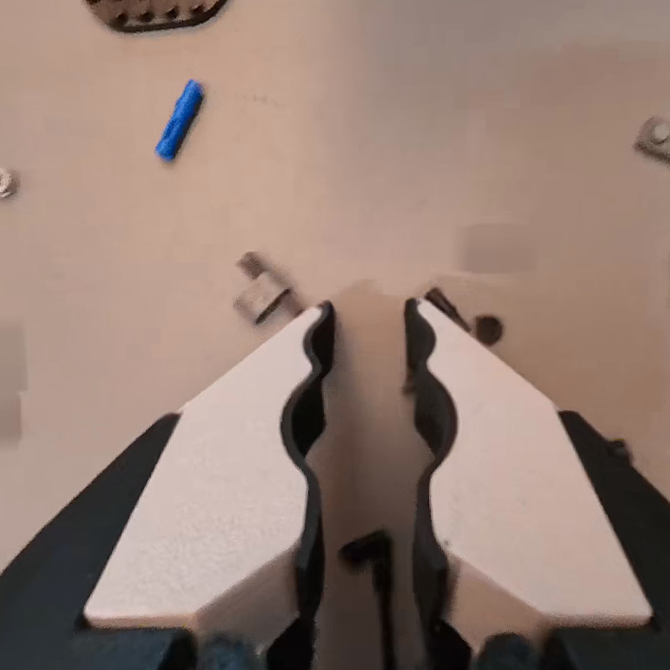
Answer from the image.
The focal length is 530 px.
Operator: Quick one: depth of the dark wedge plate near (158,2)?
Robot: Roughly 17.3 centimetres.
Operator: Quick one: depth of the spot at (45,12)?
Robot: Roughly 18.1 centimetres.
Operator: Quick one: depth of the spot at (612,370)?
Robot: Roughly 14.4 centimetres.
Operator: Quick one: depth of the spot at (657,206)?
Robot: Roughly 14.8 centimetres.
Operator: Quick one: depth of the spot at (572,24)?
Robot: Roughly 15.8 centimetres.
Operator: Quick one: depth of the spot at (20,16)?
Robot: Roughly 18.1 centimetres.
